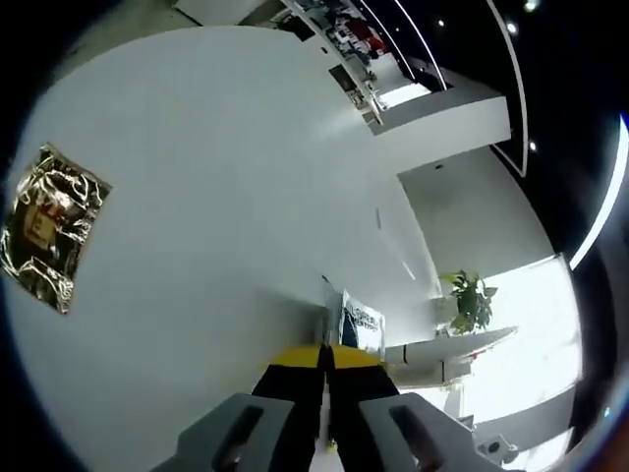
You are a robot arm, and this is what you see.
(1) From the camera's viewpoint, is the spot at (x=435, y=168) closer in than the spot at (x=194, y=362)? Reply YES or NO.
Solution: NO
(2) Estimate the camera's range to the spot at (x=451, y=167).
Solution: around 269.4 centimetres
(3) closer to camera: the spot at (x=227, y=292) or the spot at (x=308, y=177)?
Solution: the spot at (x=227, y=292)
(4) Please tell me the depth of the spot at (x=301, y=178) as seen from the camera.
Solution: around 19.2 centimetres
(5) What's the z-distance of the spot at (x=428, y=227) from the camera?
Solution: around 261.4 centimetres
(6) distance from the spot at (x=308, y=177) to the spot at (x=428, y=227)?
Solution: around 283.8 centimetres
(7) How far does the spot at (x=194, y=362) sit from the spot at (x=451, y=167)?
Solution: around 363.2 centimetres
